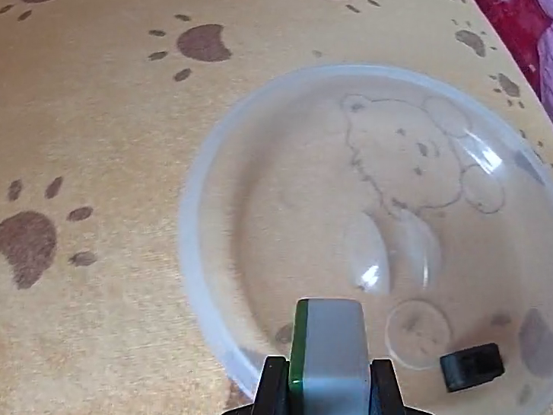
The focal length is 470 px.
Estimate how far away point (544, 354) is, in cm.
25.3
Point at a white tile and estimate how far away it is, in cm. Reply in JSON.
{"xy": [330, 373], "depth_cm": 10.7}
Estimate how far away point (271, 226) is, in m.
0.249
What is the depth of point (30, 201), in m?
0.222
